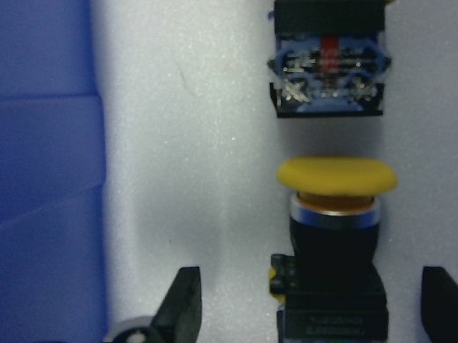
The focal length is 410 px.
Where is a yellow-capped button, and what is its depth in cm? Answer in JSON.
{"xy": [333, 176], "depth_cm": 13.0}
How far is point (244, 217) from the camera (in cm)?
15.7
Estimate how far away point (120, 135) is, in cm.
15.4
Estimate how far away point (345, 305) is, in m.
0.126
